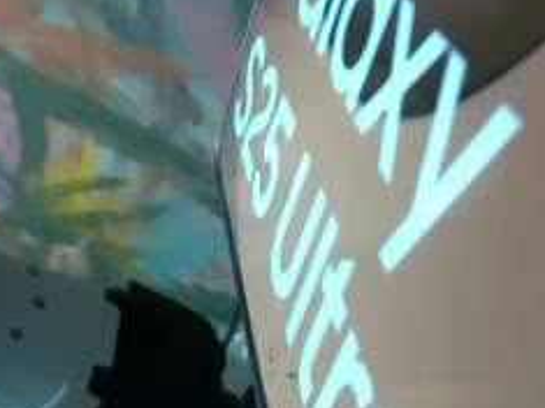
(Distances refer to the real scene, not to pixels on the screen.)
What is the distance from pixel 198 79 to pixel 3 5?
25.3 cm

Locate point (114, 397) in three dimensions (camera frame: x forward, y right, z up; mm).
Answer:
(311, -67, -82)

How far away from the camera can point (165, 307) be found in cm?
35.3

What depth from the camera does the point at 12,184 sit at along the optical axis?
123.2 cm

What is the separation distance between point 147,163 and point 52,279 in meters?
0.83

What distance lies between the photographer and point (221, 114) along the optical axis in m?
1.02

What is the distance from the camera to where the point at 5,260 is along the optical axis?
0.31 metres

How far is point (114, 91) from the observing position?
3.391 ft

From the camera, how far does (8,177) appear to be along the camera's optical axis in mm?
1217

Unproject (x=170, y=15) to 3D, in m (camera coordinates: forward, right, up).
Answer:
(0.915, -0.121, 0.222)

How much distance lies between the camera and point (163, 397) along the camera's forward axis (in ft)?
1.07

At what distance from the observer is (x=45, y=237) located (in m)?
1.34

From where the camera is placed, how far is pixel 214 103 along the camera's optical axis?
3.325ft

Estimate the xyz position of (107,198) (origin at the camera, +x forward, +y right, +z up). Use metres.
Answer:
(1.222, -0.266, 0.008)
